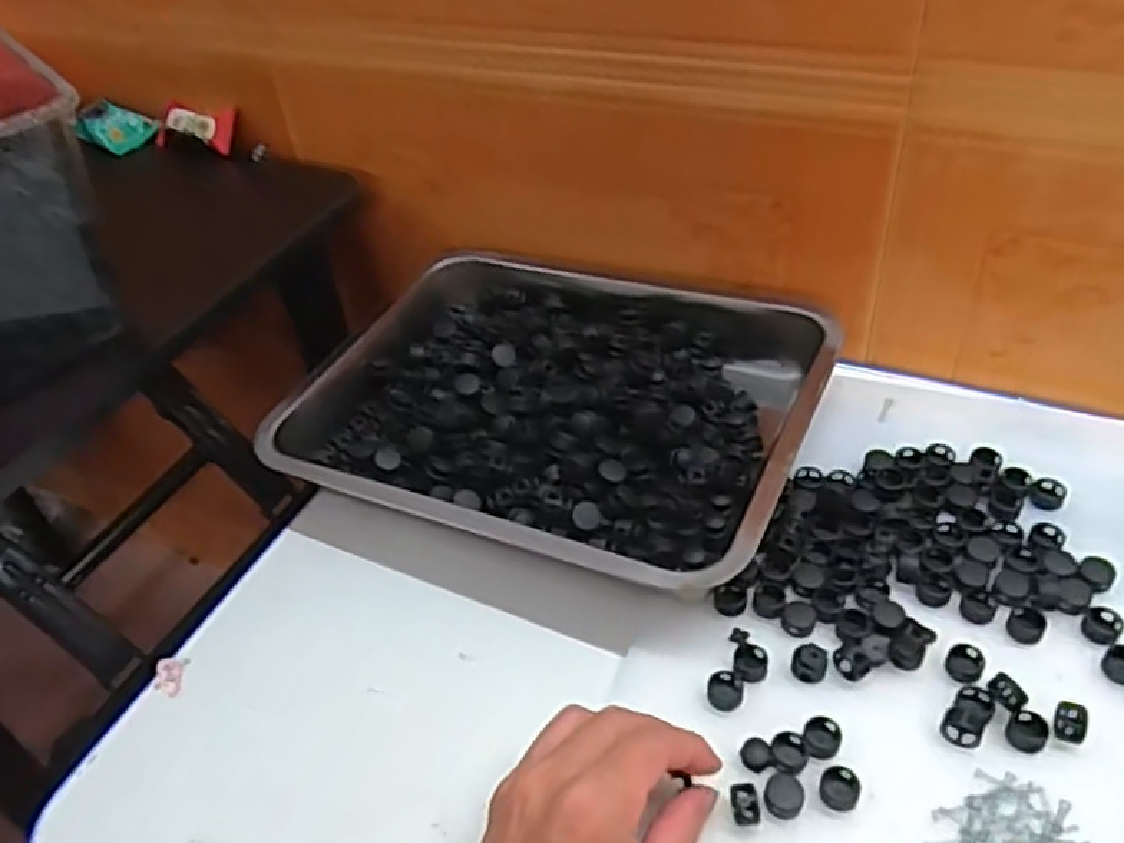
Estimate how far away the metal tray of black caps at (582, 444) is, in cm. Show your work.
Edges: (291, 392), (763, 536)
True span ≈ 31.6 cm
Apparent span = sqrt((763 - 291)^2 + (536 - 392)^2) = 493 px
Focal length ≈ 920 px
Distance from the camera = focal length * true span / apparent span = 920 * 31.6 / 493 = 59.0 cm
